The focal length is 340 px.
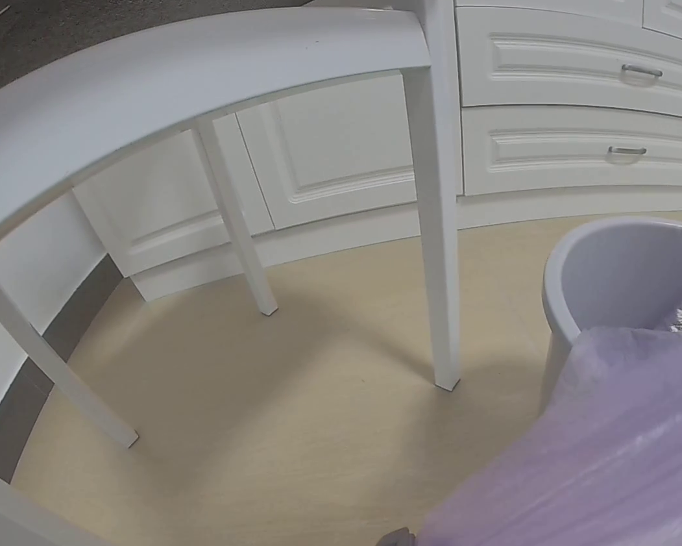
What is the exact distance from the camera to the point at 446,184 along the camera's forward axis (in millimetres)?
266

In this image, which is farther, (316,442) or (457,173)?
(457,173)

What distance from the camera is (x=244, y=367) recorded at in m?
0.532

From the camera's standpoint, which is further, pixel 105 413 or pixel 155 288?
pixel 155 288

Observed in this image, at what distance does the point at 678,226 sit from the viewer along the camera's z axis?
191mm

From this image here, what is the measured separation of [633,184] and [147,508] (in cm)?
114.9

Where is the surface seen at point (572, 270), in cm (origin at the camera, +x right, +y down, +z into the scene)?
(15.4, -0.9, 19.5)

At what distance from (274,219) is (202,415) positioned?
1.352ft

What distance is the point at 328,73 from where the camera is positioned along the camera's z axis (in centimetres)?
16.0

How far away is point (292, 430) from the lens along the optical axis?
0.404 m

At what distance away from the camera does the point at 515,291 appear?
52.7cm

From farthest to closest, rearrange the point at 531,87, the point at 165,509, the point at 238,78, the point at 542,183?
1. the point at 542,183
2. the point at 531,87
3. the point at 165,509
4. the point at 238,78

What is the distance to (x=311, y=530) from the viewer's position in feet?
0.937

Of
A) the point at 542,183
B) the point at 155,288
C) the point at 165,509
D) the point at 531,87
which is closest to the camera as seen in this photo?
the point at 165,509

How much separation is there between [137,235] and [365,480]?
0.702m

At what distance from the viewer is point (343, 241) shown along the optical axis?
768 mm

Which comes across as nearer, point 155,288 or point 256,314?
point 256,314

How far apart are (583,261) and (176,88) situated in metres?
0.251

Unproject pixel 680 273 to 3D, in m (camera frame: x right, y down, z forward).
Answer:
(0.273, -0.020, 0.193)

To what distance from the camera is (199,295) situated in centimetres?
77.5

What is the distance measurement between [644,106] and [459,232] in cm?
52.6

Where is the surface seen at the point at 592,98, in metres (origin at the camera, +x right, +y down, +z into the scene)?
(0.483, -0.397, 0.559)

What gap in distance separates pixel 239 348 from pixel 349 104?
1.546 feet
